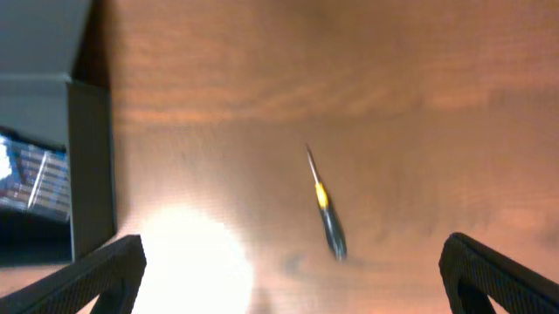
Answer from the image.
Quick one: depth of the container wall @ (90, 166)? [centimeters]
30.8cm
Find which of point (58, 142) and point (486, 168) lies farther from the camera.
point (486, 168)
Looking at this photo, what's the depth of point (45, 95)? [centimeters]
33.5cm
Who's farther from the camera here, point (89, 23) or point (434, 197)?
point (434, 197)
If I drew a straight line from point (434, 197) to the container wall @ (90, 166), how long would it be? [centimeters]
43.5cm
Find the depth of point (311, 210). [centimeters]
37.7cm
Depth of point (123, 210) from the viewer? [centimeters]
35.4cm
